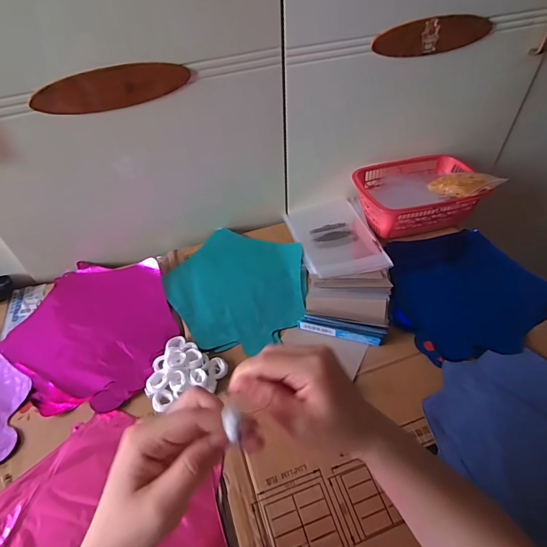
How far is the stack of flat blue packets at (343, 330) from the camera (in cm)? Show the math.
Edge pixels: (299, 321), (385, 338)
True span ≈ 12.0 cm
Span in pixels = sqrt((385 - 299)^2 + (338 - 321)^2) = 88 px
Focal length ≈ 380 px
Distance from the camera = focal length * true span / span in pixels = 380 * 12.0 / 88 = 51.8 cm
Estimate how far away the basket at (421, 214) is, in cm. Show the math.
Edge pixels: (365, 216), (488, 191)
True span ≈ 22.9 cm
Span in pixels = sqrt((488 - 365)^2 + (216 - 191)^2) = 126 px
Distance from the camera = focal length * true span / span in pixels = 380 * 22.9 / 126 = 69.1 cm
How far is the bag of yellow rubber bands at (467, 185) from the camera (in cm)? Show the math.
Edge pixels: (427, 184), (502, 184)
True span ≈ 12.6 cm
Span in pixels = 502 - 427 = 75 px
Distance from the camera = focal length * true span / span in pixels = 380 * 12.6 / 75 = 63.8 cm
